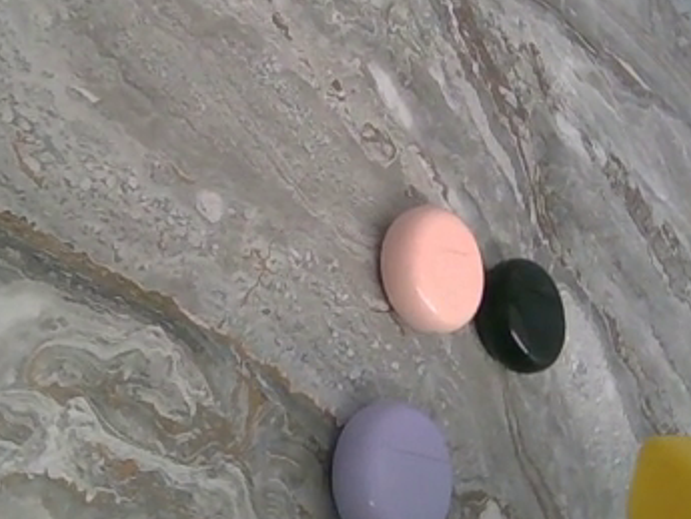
The estimated depth of the pink round case @ column 431, row 267 from the camera is 30.2 centimetres.
In this image, the depth of the black round case @ column 521, row 313 is roughly 34.0 centimetres.
The image puts the lavender round case @ column 391, row 475 at a depth of 26.6 centimetres.
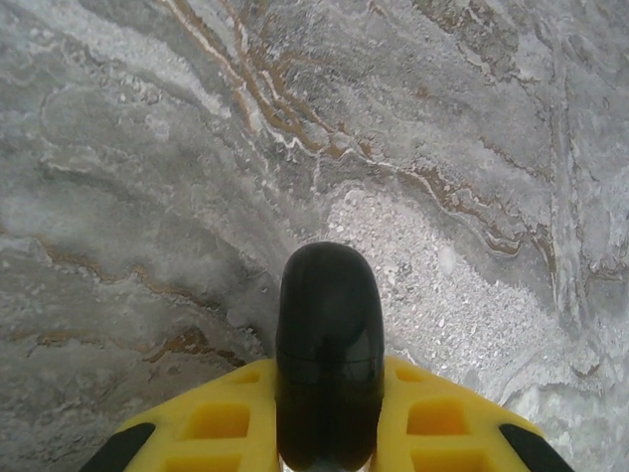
The estimated depth of the point at column 430, row 274 from the camera is 16.0 centimetres.
In this image, the depth of the black case @ column 329, row 316 is roughly 6.7 centimetres.
The image puts the point at column 198, row 294 at a depth of 10.5 centimetres.
